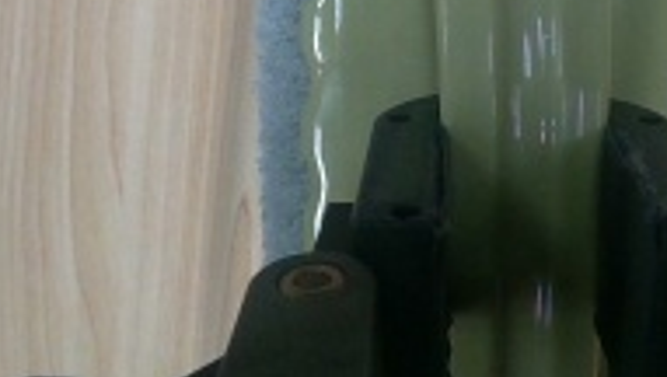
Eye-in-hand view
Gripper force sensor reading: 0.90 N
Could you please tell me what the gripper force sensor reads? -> It reads 0.90 N.
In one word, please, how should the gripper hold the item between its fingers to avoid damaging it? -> Gently
How far do you reckon the point near (494, 54) is from the surface at (539, 228)? A rough figure will do. Tell me briefly. -> It comes to 2 centimetres.
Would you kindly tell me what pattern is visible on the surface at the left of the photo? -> It has a wood-grain pattern of streaky lines.
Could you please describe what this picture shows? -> Dark gripper fingers are close to a shiny green object with a fuzzy grey-blue strip along its edge, beside a light wood-look surface.
